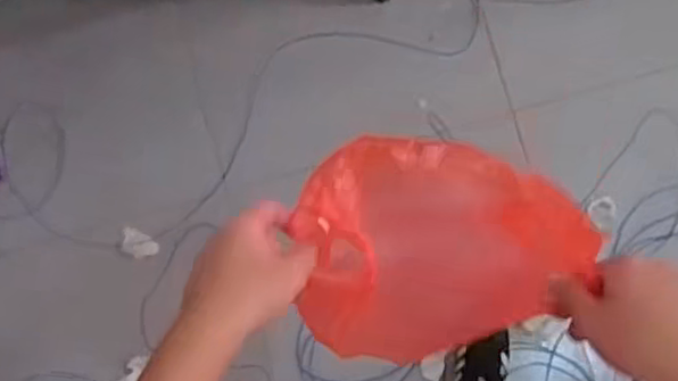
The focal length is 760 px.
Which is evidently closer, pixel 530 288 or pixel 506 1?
pixel 530 288

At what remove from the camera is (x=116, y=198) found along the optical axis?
5.461 feet

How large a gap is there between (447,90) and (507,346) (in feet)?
1.802

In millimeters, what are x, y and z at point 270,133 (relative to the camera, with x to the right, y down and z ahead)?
(-151, -119, 1671)

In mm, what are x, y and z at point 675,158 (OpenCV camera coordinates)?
(666, -57, 1587)

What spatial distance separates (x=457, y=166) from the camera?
2.031 ft

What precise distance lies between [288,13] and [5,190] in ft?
2.397

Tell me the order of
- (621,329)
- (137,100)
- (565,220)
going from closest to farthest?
(621,329) → (565,220) → (137,100)

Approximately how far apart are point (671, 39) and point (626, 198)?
16.38 inches

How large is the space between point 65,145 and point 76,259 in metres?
0.254

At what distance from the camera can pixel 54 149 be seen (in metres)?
1.659

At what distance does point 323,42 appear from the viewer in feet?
5.433

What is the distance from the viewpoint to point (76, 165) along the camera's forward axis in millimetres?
1665

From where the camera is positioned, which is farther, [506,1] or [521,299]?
[506,1]

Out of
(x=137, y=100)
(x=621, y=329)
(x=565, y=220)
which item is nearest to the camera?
(x=621, y=329)

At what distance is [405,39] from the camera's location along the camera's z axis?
1.722 meters

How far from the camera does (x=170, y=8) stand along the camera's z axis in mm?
1726

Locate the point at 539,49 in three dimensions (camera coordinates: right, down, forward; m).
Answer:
(0.426, -0.295, 1.720)

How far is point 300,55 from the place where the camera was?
65.07 inches

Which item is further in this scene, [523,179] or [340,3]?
[340,3]

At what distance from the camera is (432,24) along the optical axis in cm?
171.4

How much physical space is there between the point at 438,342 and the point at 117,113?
1.240 meters

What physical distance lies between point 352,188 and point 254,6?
1.187m
